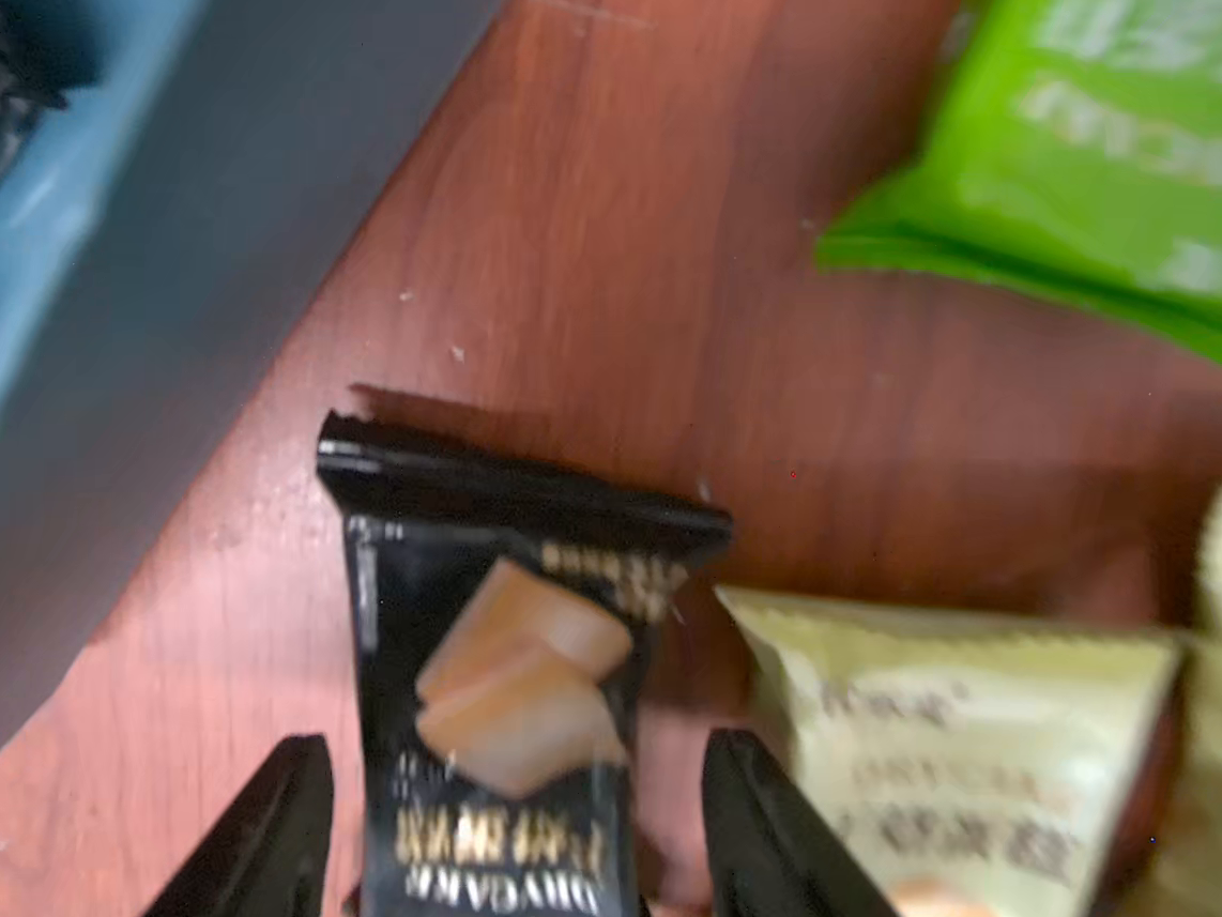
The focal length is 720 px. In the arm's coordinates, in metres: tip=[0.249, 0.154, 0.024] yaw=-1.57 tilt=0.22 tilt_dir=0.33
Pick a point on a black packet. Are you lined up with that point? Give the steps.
Black packet: pixel (498, 717)
Spot straight below the gripper: (534, 785)
Offset right in the image ≈ -0.005 m
Offset up in the image ≈ 0.010 m
Image right, in the arm's axes = (cos(yaw), sin(yaw)) = (cos(-1.57), sin(-1.57)) = (0.001, -1.000)
Image up, in the arm's axes = (-sin(yaw), cos(yaw)) = (1.000, 0.001)
Move = offset right × image right + offset up × image up = -0.005 × (0.001, -1.000) + 0.010 × (1.000, 0.001) = (0.010, 0.005) m
New position = tip + move = (0.249, 0.154) + (0.010, 0.005) = (0.259, 0.159) m
Distance to move = √(0.010² + 0.005²) = 0.011 m
Lined up (within 0.02 m)? 0.011 < 0.02, so yes
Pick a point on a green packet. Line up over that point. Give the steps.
Green packet: pixel (1196, 106)
Spot straight below the gripper: (534, 785)
Offset right in the image ≈ 0.060 m
Offset up in the image ≈ 0.079 m
Image right, in the arm's axes = (cos(yaw), sin(yaw)) = (cos(-1.57), sin(-1.57)) = (0.001, -1.000)
Image up, in the arm's axes = (-sin(yaw), cos(yaw)) = (1.000, 0.001)
Move = offset right × image right + offset up × image up = 0.060 × (0.001, -1.000) + 0.079 × (1.000, 0.001) = (0.079, -0.060) m
New position = tip + move = (0.249, 0.154) + (0.079, -0.060) = (0.328, 0.094) m
Distance to move = √(0.079² + (-0.060)²) = 0.099 m
Lined up already (within 0.02 m)? 0.099 ≥ 0.02, so no
